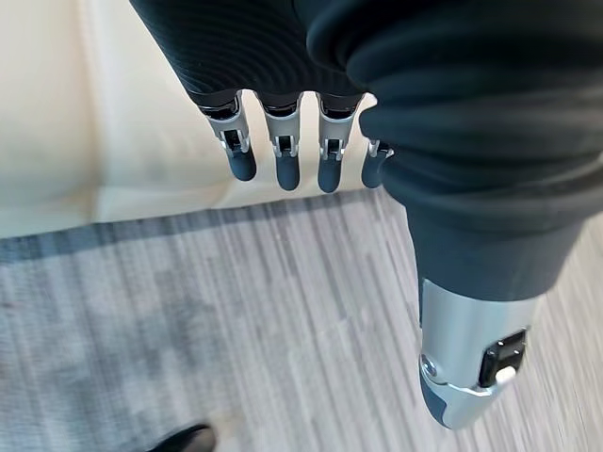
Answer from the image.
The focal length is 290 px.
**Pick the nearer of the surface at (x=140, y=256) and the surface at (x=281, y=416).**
surface at (x=140, y=256)

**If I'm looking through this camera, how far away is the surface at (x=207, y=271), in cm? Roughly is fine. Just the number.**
61

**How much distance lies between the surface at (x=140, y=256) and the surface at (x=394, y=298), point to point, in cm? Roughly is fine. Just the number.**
78

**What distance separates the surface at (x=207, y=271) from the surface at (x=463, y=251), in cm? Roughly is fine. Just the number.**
60

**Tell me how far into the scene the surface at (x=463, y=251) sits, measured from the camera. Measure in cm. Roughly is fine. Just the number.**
6

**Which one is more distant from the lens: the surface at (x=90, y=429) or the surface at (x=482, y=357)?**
surface at (x=90, y=429)

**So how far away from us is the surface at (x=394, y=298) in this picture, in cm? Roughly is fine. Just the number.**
101

